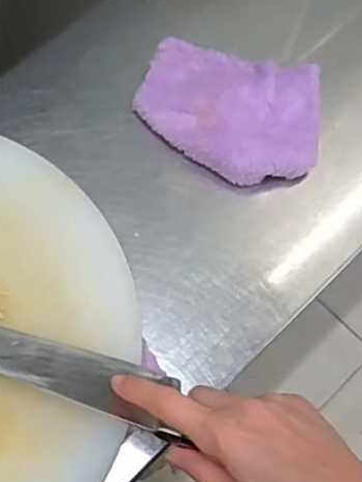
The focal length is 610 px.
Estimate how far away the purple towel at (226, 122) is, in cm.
51.8
